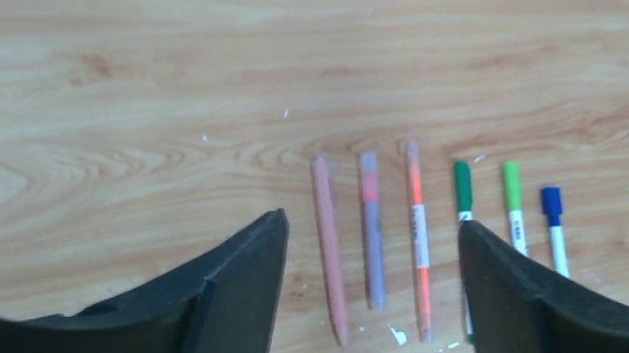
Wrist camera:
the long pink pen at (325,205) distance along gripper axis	11.7 cm
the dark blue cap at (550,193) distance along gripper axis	14.9 cm
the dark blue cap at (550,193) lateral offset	Right 14.6 cm
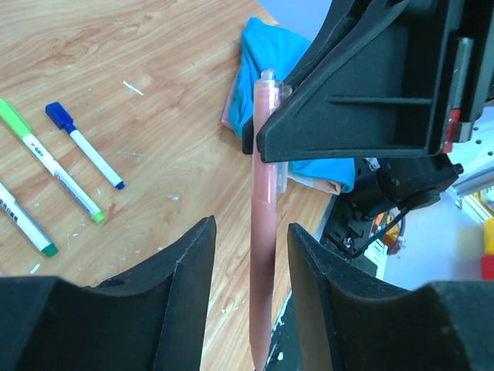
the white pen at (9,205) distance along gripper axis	5.6 cm
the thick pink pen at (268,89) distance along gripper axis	2.4 cm
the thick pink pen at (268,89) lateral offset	Right 0.7 cm
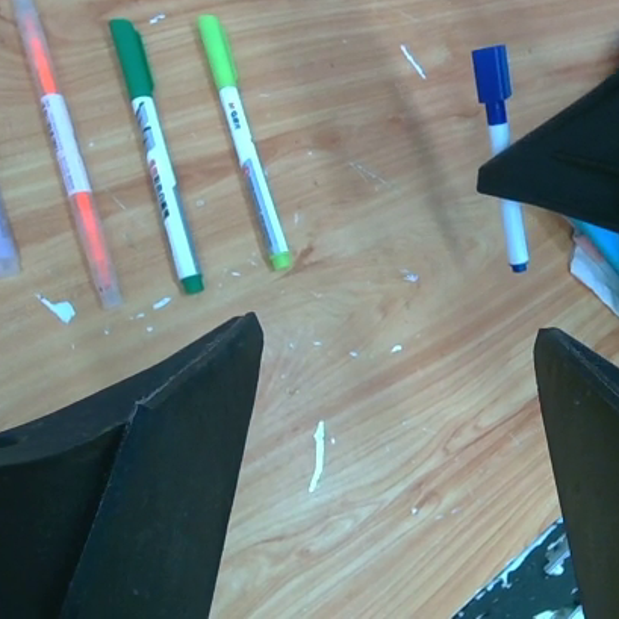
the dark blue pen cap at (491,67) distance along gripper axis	14.5 cm
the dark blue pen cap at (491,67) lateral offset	Right 3.7 cm
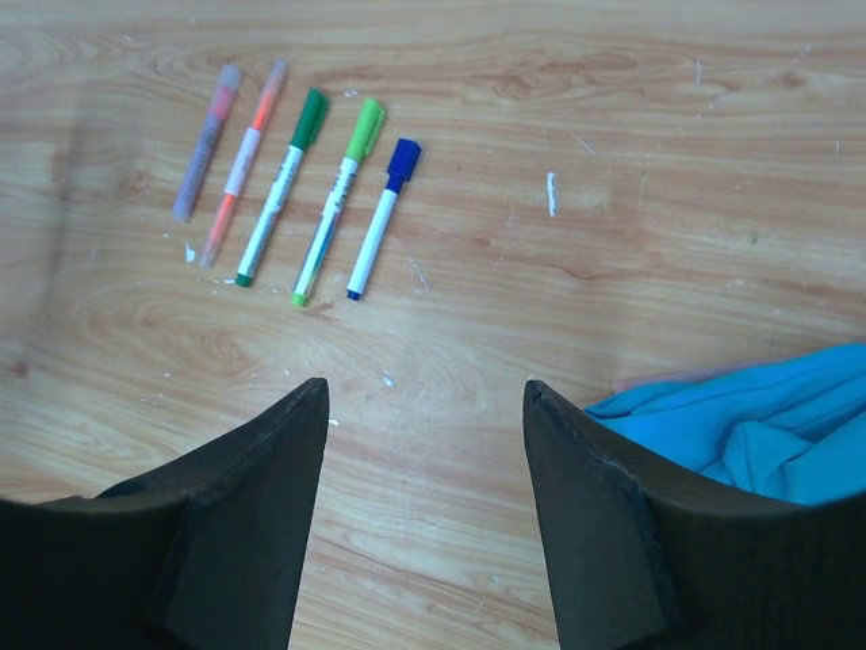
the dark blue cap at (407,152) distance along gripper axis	20.6 cm
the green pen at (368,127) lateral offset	Left 3.3 cm
